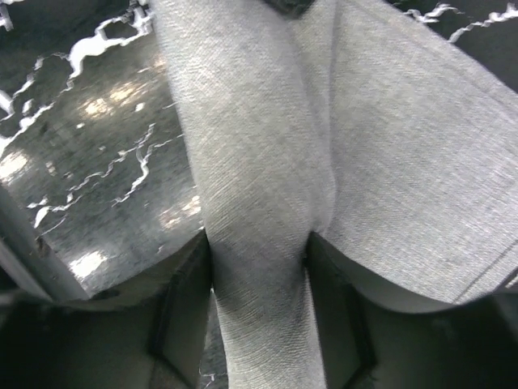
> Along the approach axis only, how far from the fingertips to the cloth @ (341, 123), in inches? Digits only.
1.3
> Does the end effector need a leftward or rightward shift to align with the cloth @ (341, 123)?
right
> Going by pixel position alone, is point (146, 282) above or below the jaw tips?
below
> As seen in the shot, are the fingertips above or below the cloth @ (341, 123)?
below
